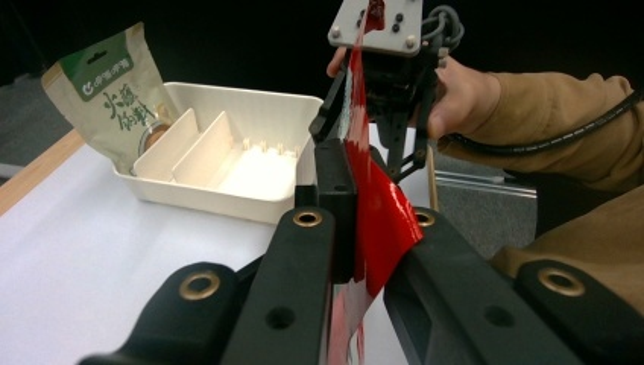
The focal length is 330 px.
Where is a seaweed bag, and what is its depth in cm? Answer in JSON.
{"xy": [104, 87], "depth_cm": 35.1}
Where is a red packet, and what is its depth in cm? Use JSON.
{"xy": [388, 230], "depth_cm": 7.5}
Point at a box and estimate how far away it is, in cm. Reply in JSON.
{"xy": [224, 165], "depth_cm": 45.1}
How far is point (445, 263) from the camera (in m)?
0.063
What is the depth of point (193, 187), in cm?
34.9
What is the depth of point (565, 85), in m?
0.307
